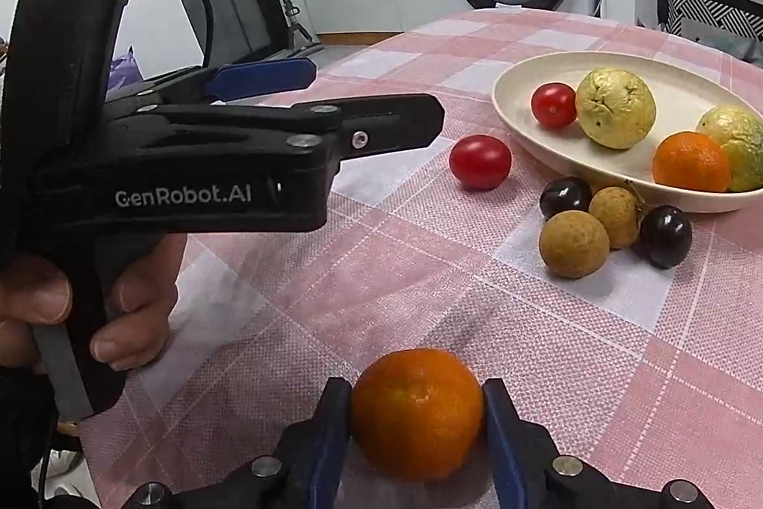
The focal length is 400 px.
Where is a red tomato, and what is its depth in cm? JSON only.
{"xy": [554, 104], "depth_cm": 20.8}
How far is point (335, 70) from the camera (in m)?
0.384
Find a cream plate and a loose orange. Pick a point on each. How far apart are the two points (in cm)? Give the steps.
Cream plate: at (678, 81), depth: about 23.2 cm
Loose orange: at (418, 414), depth: about 10.1 cm
Offset in the image plane: about 29.0 cm
Depth offset = 23.2 - 10.1 = 13.1 cm
Straight-line distance = sqrt(offset in the image plane^2 + depth offset^2) = sqrt(29.0^2 + 13.1^2) = 31.8 cm
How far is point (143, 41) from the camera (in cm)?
100.2
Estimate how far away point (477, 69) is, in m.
0.320
